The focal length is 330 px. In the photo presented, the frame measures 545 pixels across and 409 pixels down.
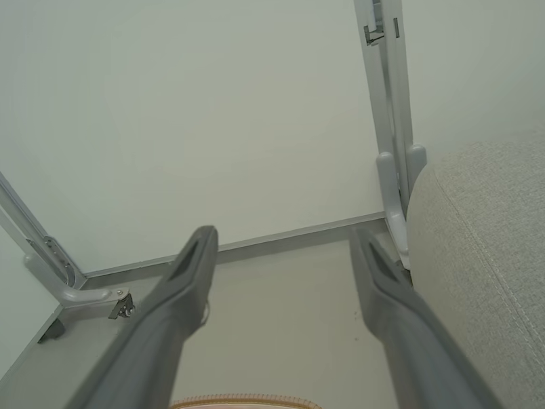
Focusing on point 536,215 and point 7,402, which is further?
point 7,402

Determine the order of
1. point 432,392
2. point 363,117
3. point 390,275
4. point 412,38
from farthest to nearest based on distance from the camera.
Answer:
1. point 363,117
2. point 412,38
3. point 390,275
4. point 432,392

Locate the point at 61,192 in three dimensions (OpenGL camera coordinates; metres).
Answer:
(-0.568, 0.031, -0.884)

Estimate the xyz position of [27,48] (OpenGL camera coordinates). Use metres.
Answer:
(-0.526, 0.335, -0.697)

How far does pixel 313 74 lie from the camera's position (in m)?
0.685

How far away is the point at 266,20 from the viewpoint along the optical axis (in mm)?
641

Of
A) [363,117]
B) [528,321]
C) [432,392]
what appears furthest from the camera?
[363,117]

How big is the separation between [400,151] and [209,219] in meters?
0.503

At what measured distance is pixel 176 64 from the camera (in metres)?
0.696

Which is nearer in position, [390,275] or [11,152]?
[390,275]

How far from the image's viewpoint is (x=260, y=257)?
37.68 inches

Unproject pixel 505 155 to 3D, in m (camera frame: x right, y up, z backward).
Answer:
(0.280, 0.059, -0.396)

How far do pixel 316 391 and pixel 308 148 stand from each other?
1.622 feet

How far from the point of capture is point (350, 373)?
1.943ft

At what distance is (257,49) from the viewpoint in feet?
2.200

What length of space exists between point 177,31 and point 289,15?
0.223m

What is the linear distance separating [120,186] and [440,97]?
77.8cm

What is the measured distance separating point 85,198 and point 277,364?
2.156 ft

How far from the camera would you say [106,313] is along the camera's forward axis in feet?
3.066

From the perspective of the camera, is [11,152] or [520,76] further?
[11,152]

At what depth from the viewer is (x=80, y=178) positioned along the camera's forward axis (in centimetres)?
85.7

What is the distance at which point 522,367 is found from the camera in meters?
0.236

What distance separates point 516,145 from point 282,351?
53.9 centimetres
